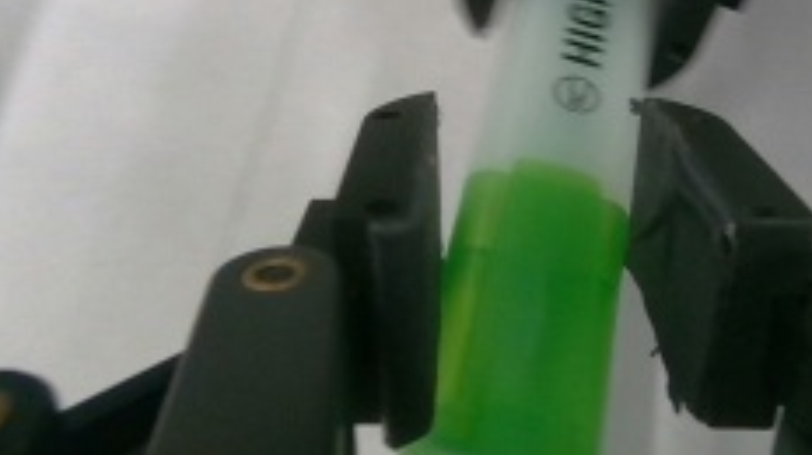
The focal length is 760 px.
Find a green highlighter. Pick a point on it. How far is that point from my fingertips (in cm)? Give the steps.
Where the fingertips would meet: at (520, 202), depth ≈ 10.8 cm
Green highlighter: at (533, 257), depth ≈ 8.8 cm
Ahead = object depth − fingertip depth = 8.8 − 10.8 = -2.0 cm
Right of the fingertips ≈ 0.1 cm
Down from the fingertips ≈ 0.7 cm
Distance = √(ahead² + right² + down²) = √((-2.0)² + 0.1² + 0.7²) = 2.1 cm
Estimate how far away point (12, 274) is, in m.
0.17
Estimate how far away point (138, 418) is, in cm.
6.9
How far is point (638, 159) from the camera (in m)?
0.10
